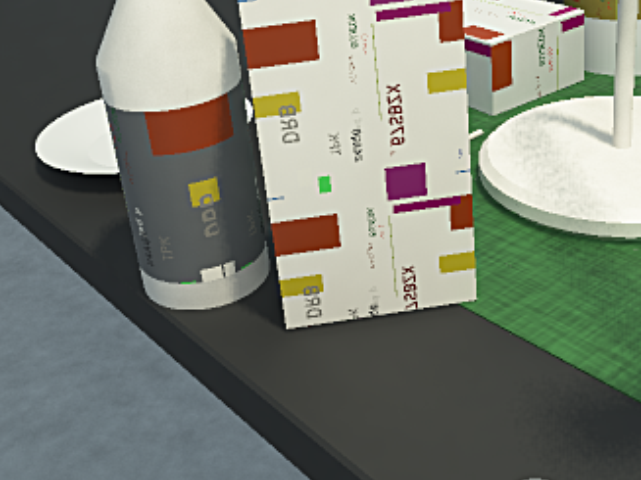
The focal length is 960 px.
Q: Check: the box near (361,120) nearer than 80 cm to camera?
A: yes
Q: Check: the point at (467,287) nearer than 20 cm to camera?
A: no
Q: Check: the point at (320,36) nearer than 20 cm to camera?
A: no
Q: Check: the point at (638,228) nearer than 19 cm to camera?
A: no
